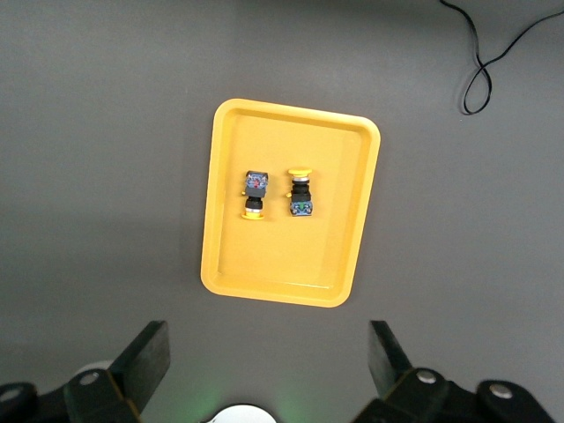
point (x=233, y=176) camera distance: 0.581 m
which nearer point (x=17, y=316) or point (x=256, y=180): point (x=256, y=180)
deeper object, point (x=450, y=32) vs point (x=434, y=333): point (x=434, y=333)
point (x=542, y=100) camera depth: 0.559 m
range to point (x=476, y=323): 0.657 m
